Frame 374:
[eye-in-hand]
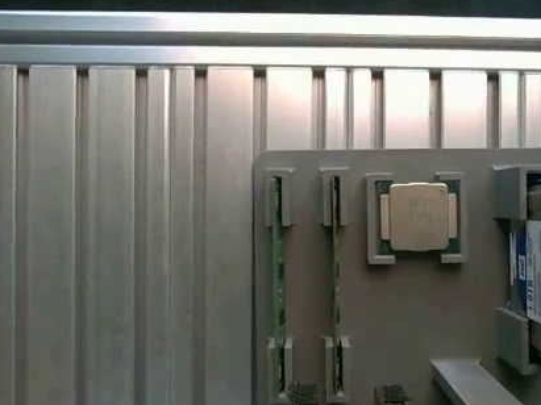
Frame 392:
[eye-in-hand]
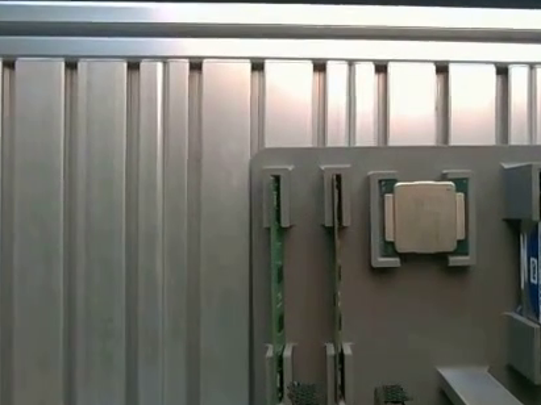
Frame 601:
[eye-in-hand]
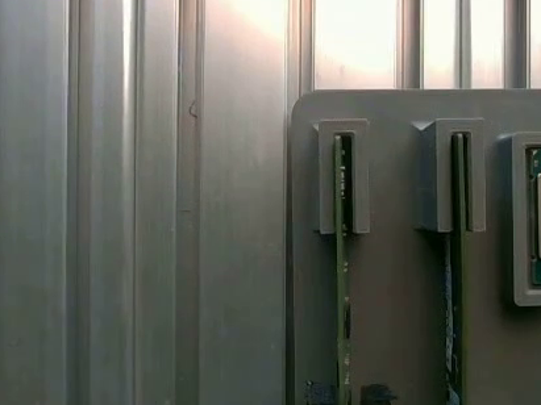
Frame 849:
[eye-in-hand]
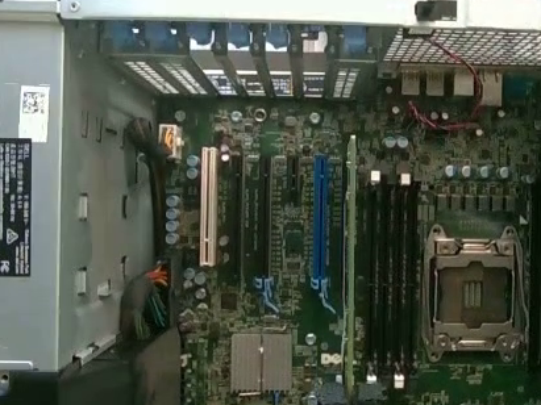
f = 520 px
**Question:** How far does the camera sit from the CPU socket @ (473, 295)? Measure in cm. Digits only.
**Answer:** 37.4

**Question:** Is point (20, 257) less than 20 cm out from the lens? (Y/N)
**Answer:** N

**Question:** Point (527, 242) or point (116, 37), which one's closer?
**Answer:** point (116, 37)

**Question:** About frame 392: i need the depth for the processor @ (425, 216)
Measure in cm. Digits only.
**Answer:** 30.7

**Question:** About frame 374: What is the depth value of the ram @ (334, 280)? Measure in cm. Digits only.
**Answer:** 33.2

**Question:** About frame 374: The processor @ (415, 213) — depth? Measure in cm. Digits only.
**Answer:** 32.4

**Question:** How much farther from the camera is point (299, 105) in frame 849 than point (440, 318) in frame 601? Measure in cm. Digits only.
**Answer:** 21.2

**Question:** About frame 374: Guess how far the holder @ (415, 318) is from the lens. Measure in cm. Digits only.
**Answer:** 33.7

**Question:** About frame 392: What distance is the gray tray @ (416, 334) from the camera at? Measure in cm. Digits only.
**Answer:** 32.0

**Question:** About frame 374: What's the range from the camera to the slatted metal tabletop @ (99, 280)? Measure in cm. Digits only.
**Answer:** 35.7

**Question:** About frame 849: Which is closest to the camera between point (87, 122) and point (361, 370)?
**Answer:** point (87, 122)

